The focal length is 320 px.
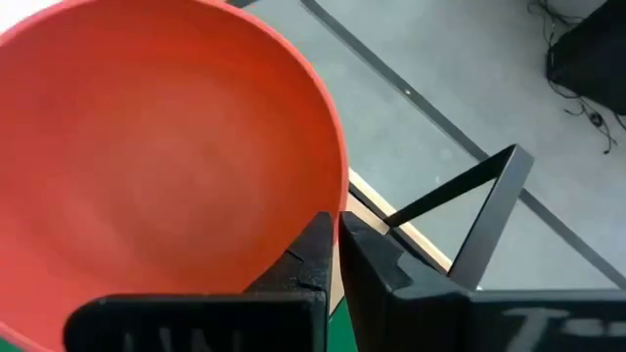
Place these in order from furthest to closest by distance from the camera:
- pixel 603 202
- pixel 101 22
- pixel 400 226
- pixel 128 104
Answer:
pixel 603 202
pixel 400 226
pixel 128 104
pixel 101 22

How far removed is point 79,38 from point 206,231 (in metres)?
0.097

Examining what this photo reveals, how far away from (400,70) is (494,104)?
1.765 feet

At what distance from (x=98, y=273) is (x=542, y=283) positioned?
161.5cm

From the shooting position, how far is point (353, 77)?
1.500 m

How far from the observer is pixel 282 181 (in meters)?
0.155

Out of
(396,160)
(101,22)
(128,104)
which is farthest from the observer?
(396,160)

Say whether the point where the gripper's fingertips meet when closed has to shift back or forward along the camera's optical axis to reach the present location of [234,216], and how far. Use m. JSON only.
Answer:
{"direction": "forward", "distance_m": 0.050}

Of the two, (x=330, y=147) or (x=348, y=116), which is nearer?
(x=330, y=147)

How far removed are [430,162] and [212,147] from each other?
1379mm

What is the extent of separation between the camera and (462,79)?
5.492 feet

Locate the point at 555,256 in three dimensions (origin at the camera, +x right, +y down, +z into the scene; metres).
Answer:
(1.052, 0.344, 1.376)

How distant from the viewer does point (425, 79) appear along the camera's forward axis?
1612 millimetres

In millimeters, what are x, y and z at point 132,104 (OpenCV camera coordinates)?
(-85, -35, 150)

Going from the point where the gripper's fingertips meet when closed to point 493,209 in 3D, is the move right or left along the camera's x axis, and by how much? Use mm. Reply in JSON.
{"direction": "right", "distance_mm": 65}

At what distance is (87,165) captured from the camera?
0.487 ft

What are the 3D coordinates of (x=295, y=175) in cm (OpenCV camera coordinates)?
(-0.8, -0.1, 15.2)

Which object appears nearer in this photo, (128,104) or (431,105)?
(128,104)

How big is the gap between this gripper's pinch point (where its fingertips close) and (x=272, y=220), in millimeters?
54

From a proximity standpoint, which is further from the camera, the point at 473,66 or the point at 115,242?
the point at 473,66

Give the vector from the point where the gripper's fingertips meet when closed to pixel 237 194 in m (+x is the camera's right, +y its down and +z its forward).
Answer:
(-0.048, -0.010, 0.051)

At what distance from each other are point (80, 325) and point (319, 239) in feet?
0.181

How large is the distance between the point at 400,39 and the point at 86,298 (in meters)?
1.823

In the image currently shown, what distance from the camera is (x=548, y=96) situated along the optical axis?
178.5cm

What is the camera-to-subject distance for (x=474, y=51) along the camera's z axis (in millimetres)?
1788

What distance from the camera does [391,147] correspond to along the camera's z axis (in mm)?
1394

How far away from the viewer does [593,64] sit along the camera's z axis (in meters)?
1.647
